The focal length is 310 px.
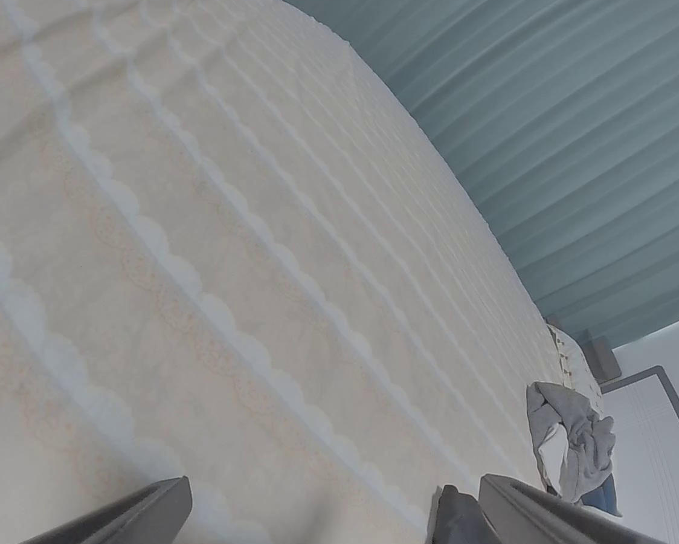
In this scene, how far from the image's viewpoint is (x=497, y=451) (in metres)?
0.325

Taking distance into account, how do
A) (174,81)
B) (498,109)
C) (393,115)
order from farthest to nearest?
(498,109) → (393,115) → (174,81)

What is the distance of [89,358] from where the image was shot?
4.14 inches

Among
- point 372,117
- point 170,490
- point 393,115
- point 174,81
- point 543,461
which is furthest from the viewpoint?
point 393,115

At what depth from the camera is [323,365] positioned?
0.655 feet

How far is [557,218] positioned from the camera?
1.352 m

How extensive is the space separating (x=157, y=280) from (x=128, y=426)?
74 mm

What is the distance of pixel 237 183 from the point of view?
234 mm

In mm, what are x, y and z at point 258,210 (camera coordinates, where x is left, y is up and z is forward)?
(61, 47, 235)

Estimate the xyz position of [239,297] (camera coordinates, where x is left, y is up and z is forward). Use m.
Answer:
(0.059, -0.014, 0.181)

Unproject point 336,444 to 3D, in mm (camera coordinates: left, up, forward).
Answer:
(2, -105, 172)

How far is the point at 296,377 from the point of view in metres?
0.179

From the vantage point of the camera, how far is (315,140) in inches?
14.70

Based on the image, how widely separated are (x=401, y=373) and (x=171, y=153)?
24.8 cm

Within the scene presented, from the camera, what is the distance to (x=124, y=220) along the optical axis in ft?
0.495

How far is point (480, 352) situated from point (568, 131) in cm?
137.3

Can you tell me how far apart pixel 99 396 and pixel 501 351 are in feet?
1.908

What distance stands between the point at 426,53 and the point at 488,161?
58.8cm

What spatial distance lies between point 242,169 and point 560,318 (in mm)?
1825

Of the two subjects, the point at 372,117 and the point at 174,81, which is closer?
the point at 174,81

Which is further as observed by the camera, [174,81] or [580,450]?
[580,450]

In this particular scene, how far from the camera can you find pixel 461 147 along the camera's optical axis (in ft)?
4.717
